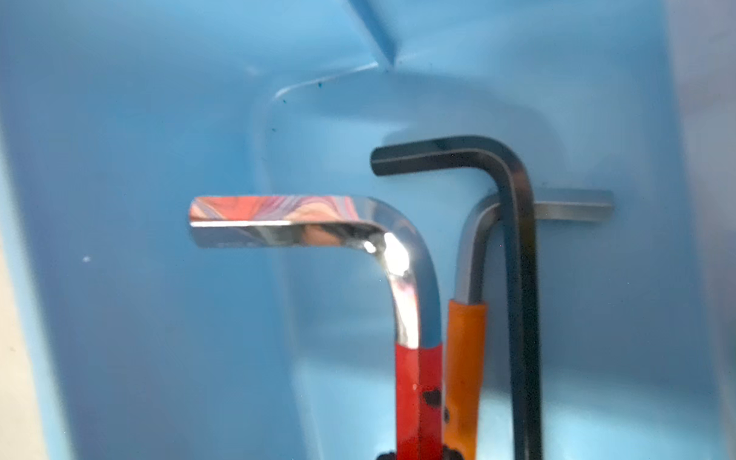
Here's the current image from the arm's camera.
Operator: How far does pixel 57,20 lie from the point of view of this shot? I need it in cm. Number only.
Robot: 8.2
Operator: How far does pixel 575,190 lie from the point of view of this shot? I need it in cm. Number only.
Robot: 10.9
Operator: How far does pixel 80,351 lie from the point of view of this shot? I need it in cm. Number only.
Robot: 8.3
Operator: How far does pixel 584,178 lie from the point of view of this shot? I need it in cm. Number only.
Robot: 10.8
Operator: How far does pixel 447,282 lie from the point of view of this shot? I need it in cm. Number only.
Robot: 12.1
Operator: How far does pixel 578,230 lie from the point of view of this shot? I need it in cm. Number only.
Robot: 11.0
